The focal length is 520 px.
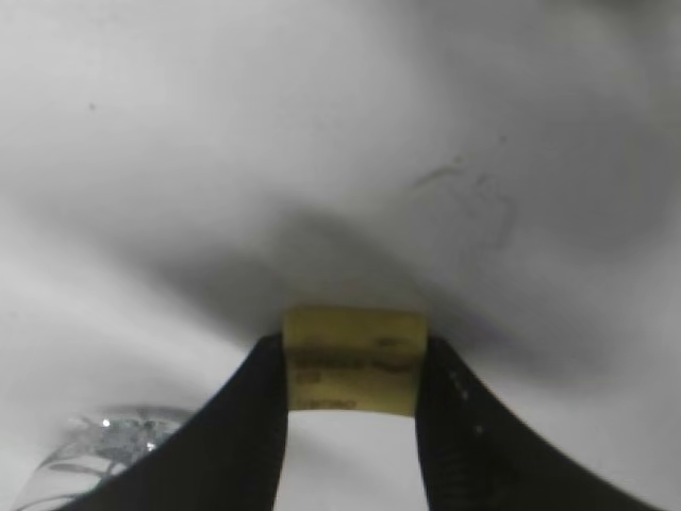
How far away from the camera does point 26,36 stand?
0.086 m

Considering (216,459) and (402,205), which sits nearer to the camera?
(216,459)

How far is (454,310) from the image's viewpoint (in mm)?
117

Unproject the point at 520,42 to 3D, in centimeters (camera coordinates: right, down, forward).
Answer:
(2.9, -3.1, 8.5)

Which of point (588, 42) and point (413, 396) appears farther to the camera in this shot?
point (413, 396)

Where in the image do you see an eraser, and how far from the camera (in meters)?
(354, 359), 0.113 meters

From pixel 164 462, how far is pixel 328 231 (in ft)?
0.168

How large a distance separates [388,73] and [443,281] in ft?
0.153

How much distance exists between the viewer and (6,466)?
15.4 cm

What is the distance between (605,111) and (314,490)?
0.130 meters

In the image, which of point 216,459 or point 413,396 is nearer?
point 216,459

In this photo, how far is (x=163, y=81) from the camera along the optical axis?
0.293 feet

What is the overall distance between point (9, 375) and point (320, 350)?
8.1 cm

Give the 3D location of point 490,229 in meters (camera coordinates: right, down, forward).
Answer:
(0.030, -0.001, 0.105)

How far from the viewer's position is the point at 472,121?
0.302ft

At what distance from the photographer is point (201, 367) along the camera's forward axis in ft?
0.423

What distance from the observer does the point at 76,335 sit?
124 mm

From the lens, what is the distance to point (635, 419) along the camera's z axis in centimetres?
13.7
